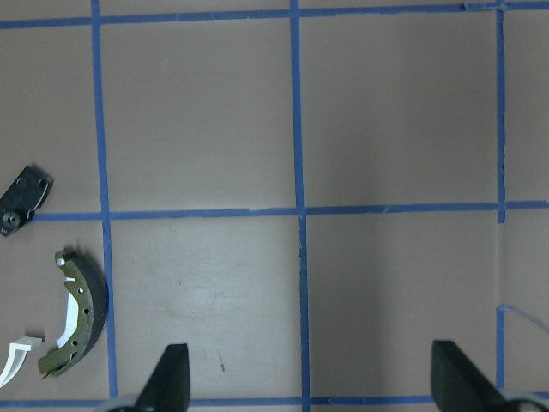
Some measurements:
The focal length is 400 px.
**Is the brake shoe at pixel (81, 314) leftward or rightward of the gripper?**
Left

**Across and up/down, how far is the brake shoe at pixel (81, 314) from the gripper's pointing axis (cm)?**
24.6 cm to the left, 10.4 cm down

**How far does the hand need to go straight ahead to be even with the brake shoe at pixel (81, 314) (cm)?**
29.9 cm

